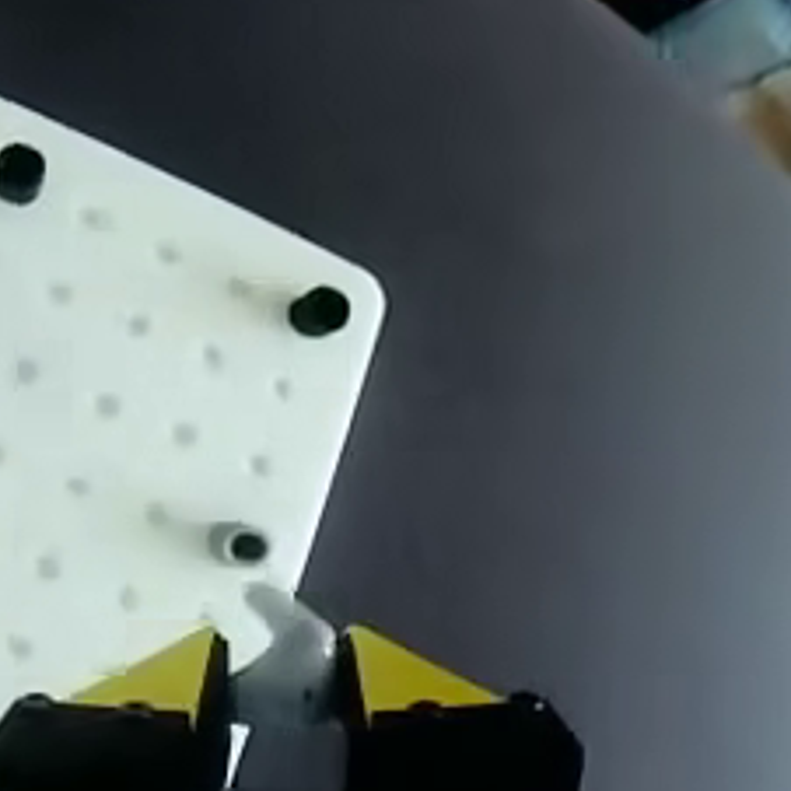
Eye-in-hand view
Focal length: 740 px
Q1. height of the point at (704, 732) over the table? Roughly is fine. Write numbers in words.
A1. Zero millimetres.

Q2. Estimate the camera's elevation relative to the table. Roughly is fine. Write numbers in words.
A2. One hundred seventy-four millimetres.

